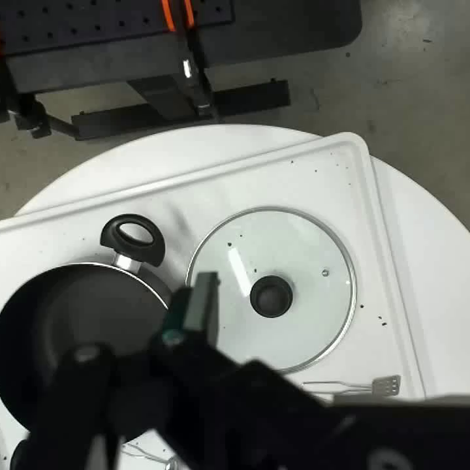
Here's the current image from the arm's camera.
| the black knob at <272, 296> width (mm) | 59 |
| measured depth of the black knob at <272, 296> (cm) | 64.4 |
